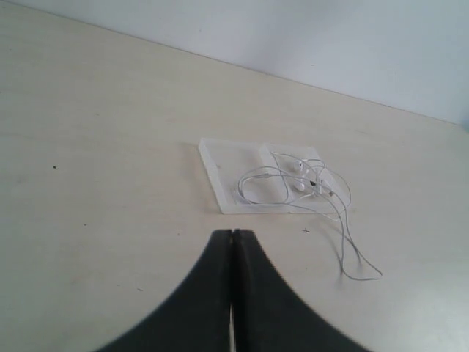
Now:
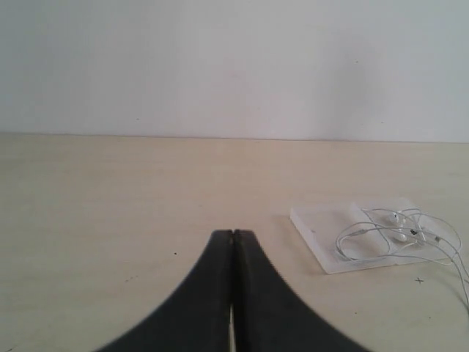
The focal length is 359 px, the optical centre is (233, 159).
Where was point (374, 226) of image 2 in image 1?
[279, 172]
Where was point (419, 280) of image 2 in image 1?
[306, 230]
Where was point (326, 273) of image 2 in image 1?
[222, 212]
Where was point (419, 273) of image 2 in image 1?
[308, 224]
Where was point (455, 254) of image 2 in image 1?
[342, 210]
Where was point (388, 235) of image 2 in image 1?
[288, 182]
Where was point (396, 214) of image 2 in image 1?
[302, 163]
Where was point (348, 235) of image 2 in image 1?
[252, 176]
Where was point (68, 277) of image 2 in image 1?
out of view
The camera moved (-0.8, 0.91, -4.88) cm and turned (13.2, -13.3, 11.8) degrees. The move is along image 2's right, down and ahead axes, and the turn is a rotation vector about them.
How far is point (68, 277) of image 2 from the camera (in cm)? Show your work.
In image 1: out of view, so can't triangulate
Depth ≈ 36.5 cm
